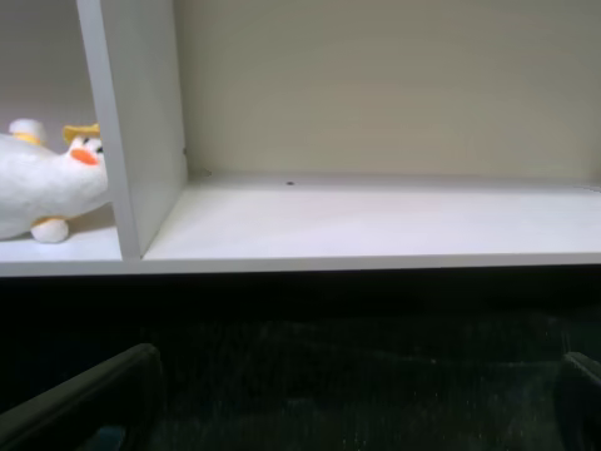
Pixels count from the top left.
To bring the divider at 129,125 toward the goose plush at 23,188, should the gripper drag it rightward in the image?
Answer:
no
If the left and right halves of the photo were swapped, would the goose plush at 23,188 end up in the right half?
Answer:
yes
